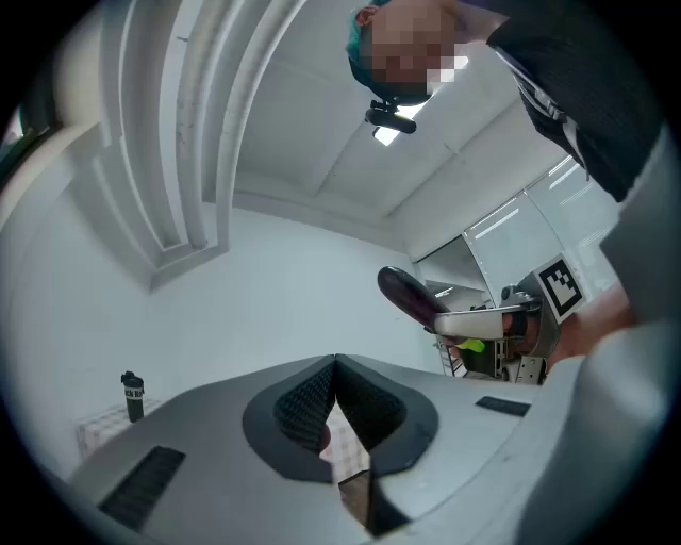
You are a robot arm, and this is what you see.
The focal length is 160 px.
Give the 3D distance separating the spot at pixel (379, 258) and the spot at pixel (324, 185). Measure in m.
The actual distance between the spot at pixel (379, 258) and the spot at pixel (324, 185) is close to 1.34 m.

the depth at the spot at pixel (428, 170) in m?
The spot at pixel (428, 170) has a depth from the camera of 1.98 m.

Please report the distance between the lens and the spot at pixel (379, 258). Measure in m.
Relative to the camera, the spot at pixel (379, 258) sits at a depth of 1.75 m.

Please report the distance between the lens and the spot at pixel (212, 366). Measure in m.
The range from the camera to the spot at pixel (212, 366) is 0.71 m.

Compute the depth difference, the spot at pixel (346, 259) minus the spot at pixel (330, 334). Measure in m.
Taking the spot at pixel (330, 334) as the reference, the spot at pixel (346, 259) is farther away by 0.37 m.

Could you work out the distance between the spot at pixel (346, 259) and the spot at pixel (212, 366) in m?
The distance from the spot at pixel (346, 259) to the spot at pixel (212, 366) is 1.33 m.

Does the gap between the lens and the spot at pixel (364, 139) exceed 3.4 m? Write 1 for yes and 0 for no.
0

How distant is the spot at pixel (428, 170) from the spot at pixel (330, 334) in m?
Measured in 3D, the distance from the spot at pixel (330, 334) to the spot at pixel (428, 170) is 2.54 m.

